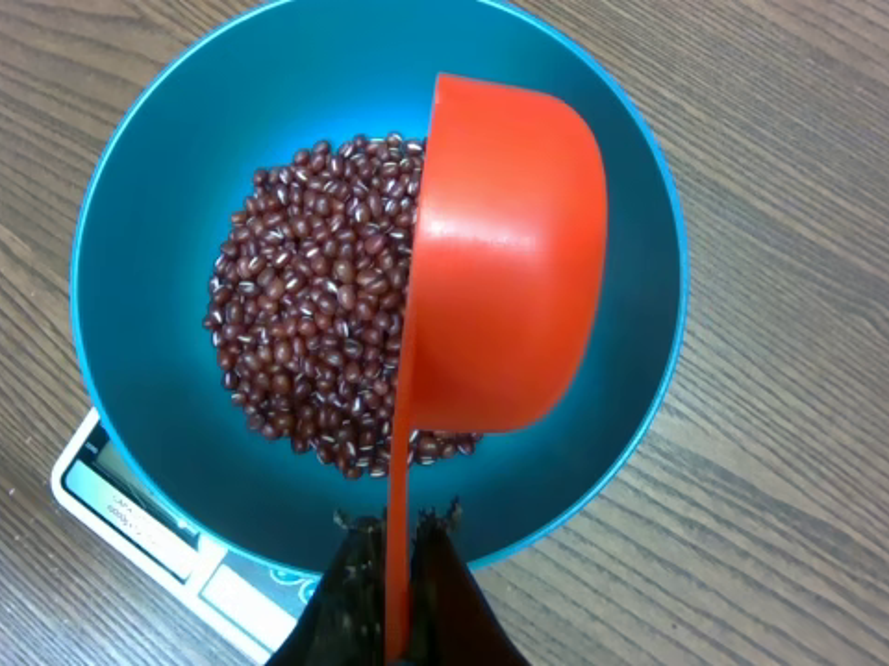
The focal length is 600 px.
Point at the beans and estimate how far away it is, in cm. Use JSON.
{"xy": [317, 317], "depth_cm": 20.4}
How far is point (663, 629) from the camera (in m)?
0.241
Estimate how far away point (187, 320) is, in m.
0.206
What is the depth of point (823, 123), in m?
0.268
